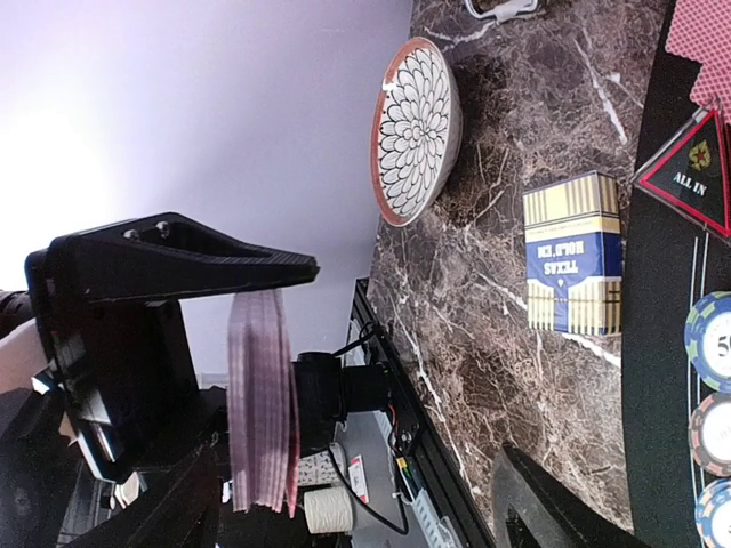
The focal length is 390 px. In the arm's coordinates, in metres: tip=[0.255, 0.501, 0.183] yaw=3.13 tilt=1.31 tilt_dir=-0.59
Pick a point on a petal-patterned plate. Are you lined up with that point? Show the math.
Petal-patterned plate: at (417, 122)
Where the gripper would land, going straight down: (356, 473)
Gap right in the picture ~ -0.265 m, ignoring height (the point only appears right of the landing spot because of the viewpoint)
Gap up in the picture ~ 0.260 m
Picture right, in the arm's axes = (cos(yaw), sin(yaw)) = (cos(3.13), sin(3.13)) = (-1.000, 0.012)
Picture up, in the arm's axes = (-sin(yaw), cos(yaw)) = (-0.012, -1.000)
Move = gap right * picture right + gap up * picture up = -0.265 * (-1.000, 0.012) + 0.260 * (-0.012, -1.000) = (0.262, -0.263) m
Target = tip + move = (0.255, 0.501) + (0.262, -0.263) = (0.517, 0.238) m
Length of the move = sqrt(0.262**2 + (-0.263)**2) = 0.371 m
Lined up (within 0.02 m)? 0.371 >= 0.02, so no
